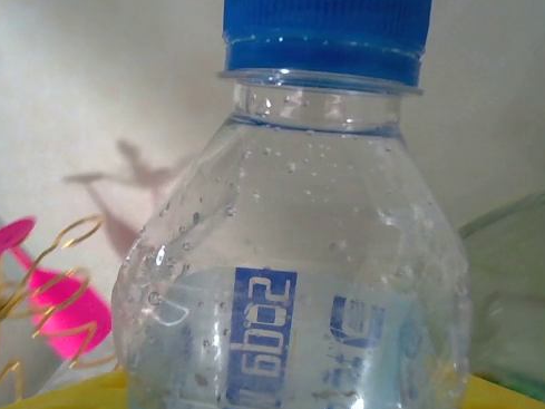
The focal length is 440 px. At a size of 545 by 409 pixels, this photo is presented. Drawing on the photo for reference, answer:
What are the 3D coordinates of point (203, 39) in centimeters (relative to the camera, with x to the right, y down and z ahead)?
(-5.7, -13.6, 36.5)

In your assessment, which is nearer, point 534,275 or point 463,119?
point 534,275

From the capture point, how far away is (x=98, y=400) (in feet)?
0.23

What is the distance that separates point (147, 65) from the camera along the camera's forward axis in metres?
0.40

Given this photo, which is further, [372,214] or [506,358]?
[506,358]

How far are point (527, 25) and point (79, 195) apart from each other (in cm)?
53.4

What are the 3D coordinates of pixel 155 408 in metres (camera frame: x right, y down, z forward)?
(-0.017, 0.030, 0.064)

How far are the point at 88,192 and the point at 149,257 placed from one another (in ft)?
1.79

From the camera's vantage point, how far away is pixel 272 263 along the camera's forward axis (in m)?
0.07

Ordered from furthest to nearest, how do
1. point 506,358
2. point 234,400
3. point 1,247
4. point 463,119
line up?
point 1,247, point 463,119, point 506,358, point 234,400

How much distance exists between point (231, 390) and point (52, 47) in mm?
469

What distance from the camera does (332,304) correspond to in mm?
64

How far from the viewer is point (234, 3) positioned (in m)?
0.08

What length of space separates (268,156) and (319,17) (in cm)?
2.4

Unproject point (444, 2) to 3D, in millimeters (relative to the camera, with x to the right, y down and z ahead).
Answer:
(111, -130, 283)

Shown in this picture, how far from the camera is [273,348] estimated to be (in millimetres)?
62

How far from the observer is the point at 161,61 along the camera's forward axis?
39.6cm

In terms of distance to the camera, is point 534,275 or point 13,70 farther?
point 13,70

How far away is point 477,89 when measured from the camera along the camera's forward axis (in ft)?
1.01

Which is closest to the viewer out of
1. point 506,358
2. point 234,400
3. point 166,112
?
point 234,400

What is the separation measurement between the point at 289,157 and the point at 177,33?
0.34 metres

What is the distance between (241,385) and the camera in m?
0.06

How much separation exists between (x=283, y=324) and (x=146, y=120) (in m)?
0.42
